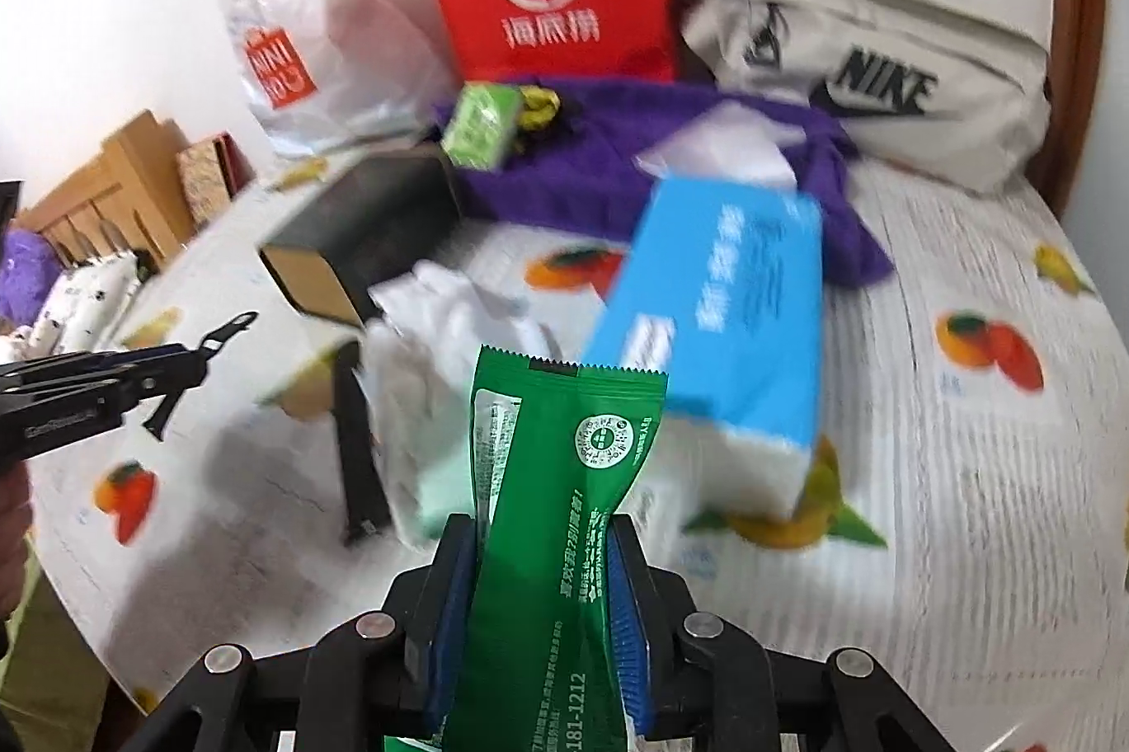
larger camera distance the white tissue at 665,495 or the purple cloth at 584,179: purple cloth
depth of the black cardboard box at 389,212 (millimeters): 284
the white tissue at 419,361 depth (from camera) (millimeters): 227
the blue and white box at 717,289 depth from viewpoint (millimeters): 184
